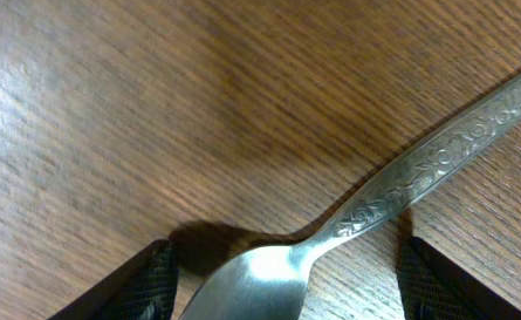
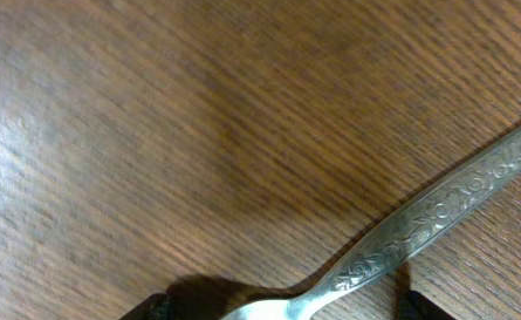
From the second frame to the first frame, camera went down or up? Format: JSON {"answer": "down"}
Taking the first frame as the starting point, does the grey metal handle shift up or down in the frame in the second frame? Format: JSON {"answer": "down"}
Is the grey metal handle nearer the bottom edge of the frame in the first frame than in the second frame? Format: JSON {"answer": "no"}
